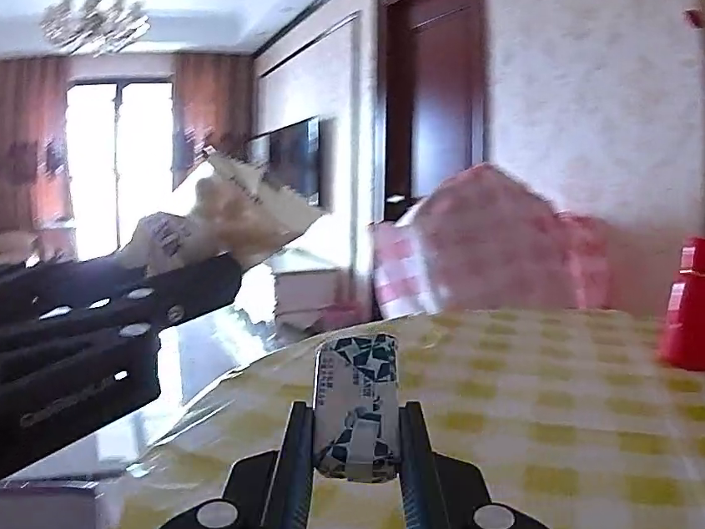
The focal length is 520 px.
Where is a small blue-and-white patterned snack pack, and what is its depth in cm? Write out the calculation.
Location: (358, 414)
Opposite edges: (314, 408), (399, 408)
Size in pixels = 399 - 314 = 85 px
Physical size ≈ 2.1 cm
Distance from the camera = focal length · physical size / size in pixels = 520 · 2.1 / 85 = 12.8 cm
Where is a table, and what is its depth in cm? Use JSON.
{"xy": [646, 489], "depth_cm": 44.4}
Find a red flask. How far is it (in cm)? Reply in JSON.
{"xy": [700, 314], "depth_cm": 75.7}
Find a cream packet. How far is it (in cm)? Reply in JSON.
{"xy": [229, 222], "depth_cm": 18.5}
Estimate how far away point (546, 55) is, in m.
1.706
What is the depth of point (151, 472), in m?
0.479
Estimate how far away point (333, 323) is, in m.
3.412
